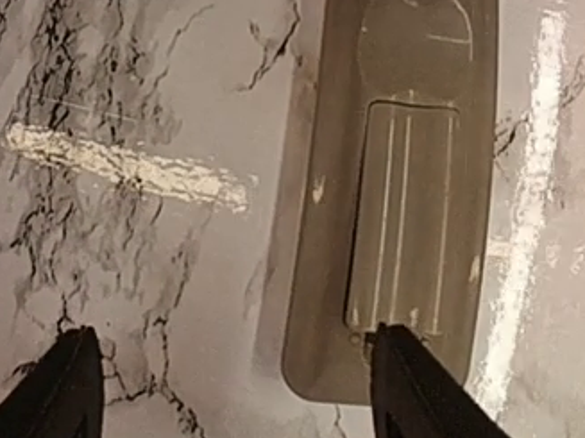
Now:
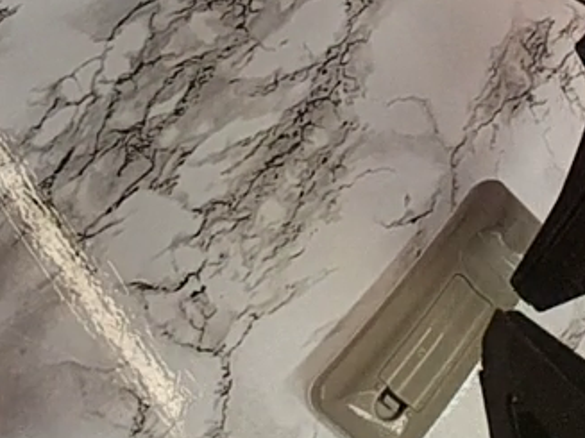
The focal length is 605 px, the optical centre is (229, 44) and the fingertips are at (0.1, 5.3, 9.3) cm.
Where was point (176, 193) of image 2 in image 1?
out of view
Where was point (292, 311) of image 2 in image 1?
[201, 284]
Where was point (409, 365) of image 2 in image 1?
[387, 265]
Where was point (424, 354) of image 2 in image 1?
[397, 242]
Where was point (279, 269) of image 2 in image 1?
[149, 244]
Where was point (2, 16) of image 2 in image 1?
out of view
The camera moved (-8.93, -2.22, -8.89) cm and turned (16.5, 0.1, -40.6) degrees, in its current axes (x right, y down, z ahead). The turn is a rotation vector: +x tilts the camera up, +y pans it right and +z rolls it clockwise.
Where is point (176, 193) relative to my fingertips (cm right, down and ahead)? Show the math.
In image 1: out of view, so can't triangulate
Depth ≈ 24.0 cm
Right of the camera ≈ -2.2 cm
Down from the camera ≈ 6.1 cm
Offset = (right, down, depth) - fingertips = (-2.2, 6.1, 24.0) - (0.1, 5.3, 9.3) = (-2.3, 0.8, 14.7) cm
Would the fingertips close on that exact spot? no
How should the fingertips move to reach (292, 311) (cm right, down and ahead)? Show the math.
In image 1: (201, 284)
Lens distortion: large, but it has little effect on this depth
Without the rotation = (201, 284) rotated by (-16.5, -0.1, 40.6) degrees = (-44, 407)
Shift in x = -44 - 292 = -336 px
Pixels from centre = -44 - 229 = -273 px
Depth = (focal length · move right - pixels from centre · move ahead) / shift = (605 · (-8.93) - (-273) · (-8.89)) / (-336) = (-5402.65 - 2426.97) / (-336) = -7829.62 / (-336) = 23.3 cm
Right of the camera ≈ 2.6 cm
Down from the camera ≈ 11.1 cm
Offset = (right, down, depth) - fingertips = (2.6, 11.1, 23.3) - (0.1, 5.3, 9.3) = (2.5, 5.8, 14.0) cm
Would the fingertips close on that exact spot? no
